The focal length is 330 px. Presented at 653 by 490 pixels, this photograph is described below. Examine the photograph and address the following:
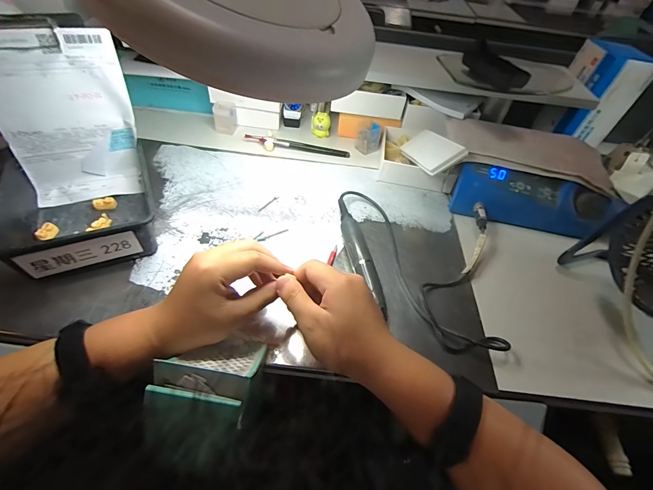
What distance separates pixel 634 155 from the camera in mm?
620

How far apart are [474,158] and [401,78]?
231mm

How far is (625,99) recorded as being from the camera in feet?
1.887

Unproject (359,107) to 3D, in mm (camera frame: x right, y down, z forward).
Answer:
(63, -259, 618)

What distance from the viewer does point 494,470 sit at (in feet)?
0.927

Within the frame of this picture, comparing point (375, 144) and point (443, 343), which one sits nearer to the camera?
point (443, 343)

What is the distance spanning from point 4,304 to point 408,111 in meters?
0.645

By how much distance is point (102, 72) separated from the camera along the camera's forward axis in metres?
0.409

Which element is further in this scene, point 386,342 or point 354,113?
point 354,113

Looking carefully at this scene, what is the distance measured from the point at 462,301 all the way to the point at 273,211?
292mm

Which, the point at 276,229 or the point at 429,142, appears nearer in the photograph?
the point at 276,229

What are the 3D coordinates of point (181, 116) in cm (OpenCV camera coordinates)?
(-30.2, -26.7, 68.5)

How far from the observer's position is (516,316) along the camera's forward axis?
1.334 feet

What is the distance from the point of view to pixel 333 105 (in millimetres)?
612

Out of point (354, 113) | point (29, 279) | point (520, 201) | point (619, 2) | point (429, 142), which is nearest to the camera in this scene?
point (29, 279)

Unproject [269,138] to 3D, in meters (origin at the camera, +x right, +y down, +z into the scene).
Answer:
(-0.104, -0.194, 0.596)

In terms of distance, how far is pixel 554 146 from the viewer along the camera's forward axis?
0.531 metres

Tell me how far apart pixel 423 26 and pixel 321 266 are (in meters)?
1.654

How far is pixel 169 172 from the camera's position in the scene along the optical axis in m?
0.528

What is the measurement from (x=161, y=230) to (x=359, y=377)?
12.93 inches

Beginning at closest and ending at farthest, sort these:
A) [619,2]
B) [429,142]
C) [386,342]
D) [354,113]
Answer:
1. [386,342]
2. [429,142]
3. [354,113]
4. [619,2]

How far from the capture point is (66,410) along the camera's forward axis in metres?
0.256

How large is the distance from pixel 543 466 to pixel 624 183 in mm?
620
